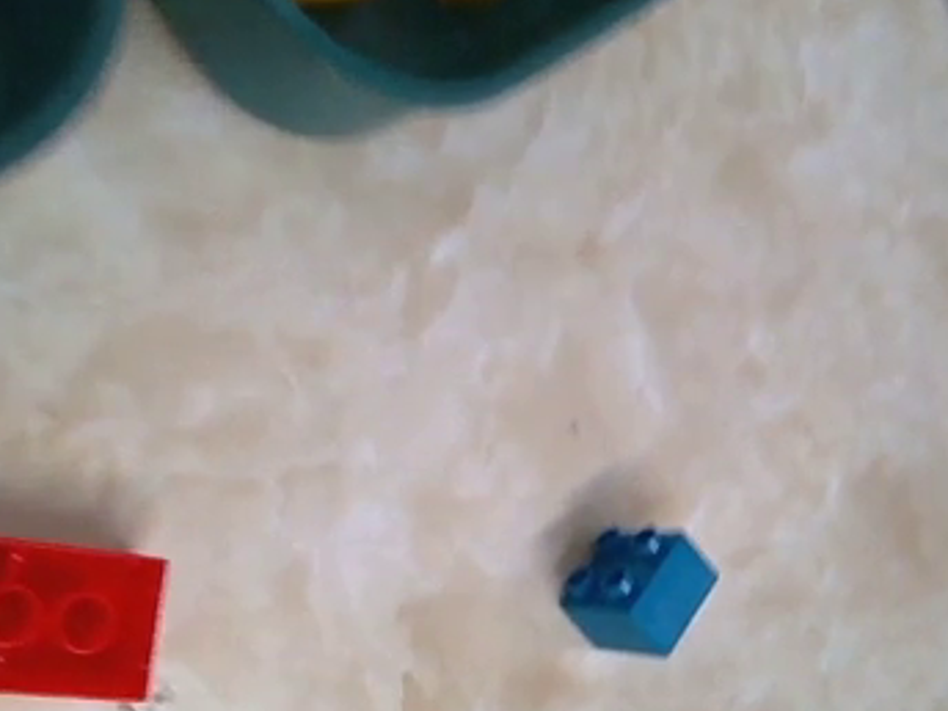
### Does the small blue lego at (640, 591) need moving right or left to be centred horizontally in the frame?
(1) left (2) right
1

### Based on the image, is the small blue lego at (640, 591) less than 0.6 inches across?
(1) No (2) Yes
1

